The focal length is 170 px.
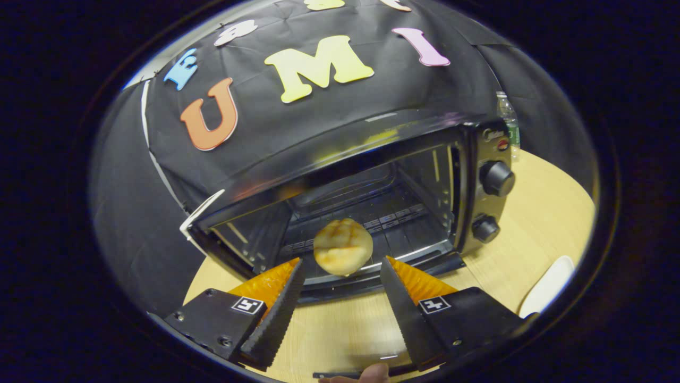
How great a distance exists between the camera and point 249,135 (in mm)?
530

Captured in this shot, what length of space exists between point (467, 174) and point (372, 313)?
214 mm

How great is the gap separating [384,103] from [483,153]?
0.535 metres

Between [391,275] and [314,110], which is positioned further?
[314,110]

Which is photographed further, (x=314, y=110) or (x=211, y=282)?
(x=314, y=110)

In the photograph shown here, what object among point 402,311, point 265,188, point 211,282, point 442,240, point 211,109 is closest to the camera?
point 402,311

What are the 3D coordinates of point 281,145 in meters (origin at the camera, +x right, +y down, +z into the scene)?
(-0.216, -0.206, 0.567)

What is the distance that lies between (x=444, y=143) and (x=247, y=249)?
0.257m

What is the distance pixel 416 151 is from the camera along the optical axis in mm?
102

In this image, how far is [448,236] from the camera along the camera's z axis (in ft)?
0.607

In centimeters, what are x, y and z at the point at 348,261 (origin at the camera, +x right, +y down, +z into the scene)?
(0.9, 8.9, 18.8)

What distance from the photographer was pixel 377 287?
187 millimetres

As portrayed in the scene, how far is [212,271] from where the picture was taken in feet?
1.129

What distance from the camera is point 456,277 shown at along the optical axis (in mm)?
164

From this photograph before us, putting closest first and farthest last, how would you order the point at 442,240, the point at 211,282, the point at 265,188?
the point at 265,188, the point at 442,240, the point at 211,282

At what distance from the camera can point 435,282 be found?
0.287ft

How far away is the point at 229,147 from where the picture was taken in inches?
20.81

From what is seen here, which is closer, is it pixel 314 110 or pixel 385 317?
pixel 385 317

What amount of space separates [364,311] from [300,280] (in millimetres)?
125

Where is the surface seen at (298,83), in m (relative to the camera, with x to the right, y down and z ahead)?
(-0.158, -0.474, 0.486)

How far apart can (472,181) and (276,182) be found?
16.6cm

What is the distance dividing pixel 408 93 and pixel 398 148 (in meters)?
0.599

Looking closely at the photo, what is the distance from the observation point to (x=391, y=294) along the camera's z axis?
9.9cm
